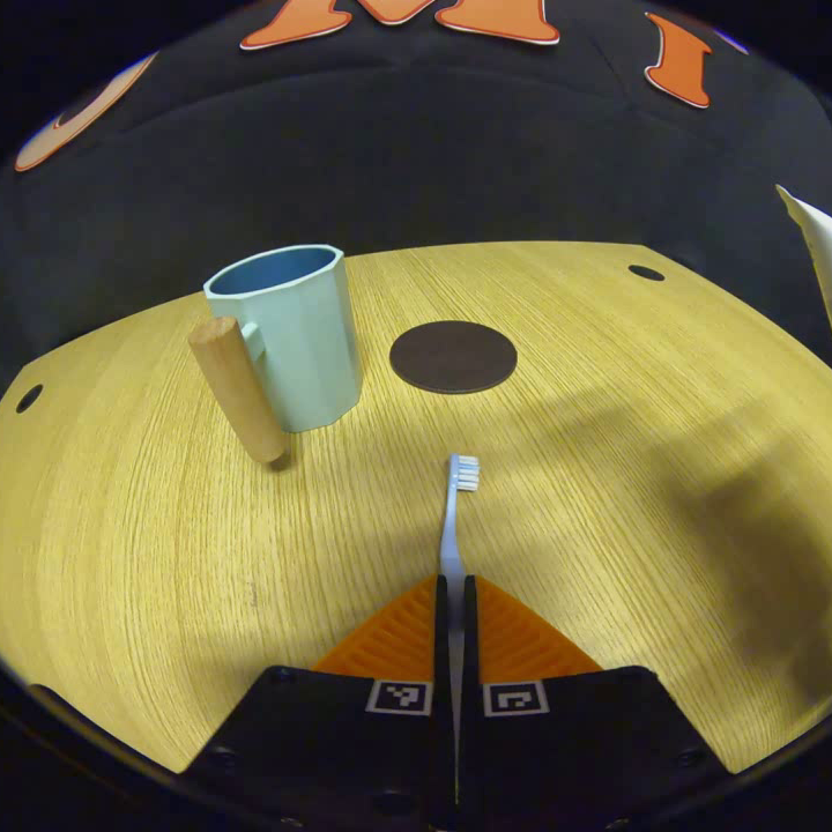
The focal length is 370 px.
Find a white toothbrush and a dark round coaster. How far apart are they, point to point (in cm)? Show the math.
White toothbrush: at (454, 507), depth ≈ 14.1 cm
Dark round coaster: at (454, 357), depth ≈ 21.0 cm
Gap across the image ≈ 8.0 cm
Depth gap = 21.0 - 14.1 = 6.9 cm
Distance = √(gap across the image² + depth gap²) = √(8.0² + 6.9²) = 10.6 cm
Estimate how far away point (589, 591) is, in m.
0.12
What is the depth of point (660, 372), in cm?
21.6
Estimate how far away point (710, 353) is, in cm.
23.9
